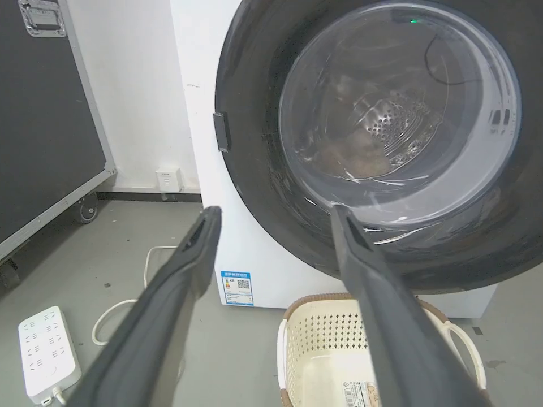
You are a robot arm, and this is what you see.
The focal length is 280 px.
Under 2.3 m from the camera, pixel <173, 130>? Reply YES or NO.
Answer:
YES
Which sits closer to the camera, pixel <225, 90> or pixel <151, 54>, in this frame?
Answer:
Pixel <225, 90>
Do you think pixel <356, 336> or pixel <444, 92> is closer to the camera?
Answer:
Pixel <444, 92>
